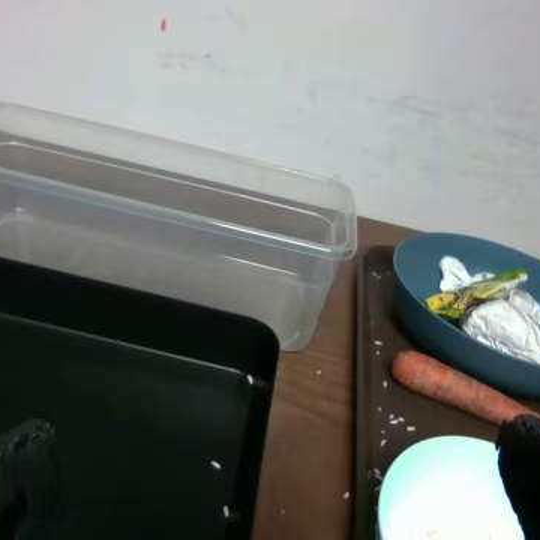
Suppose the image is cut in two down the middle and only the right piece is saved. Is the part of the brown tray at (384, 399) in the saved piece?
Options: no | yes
yes
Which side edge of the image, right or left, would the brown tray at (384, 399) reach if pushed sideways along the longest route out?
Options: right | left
left
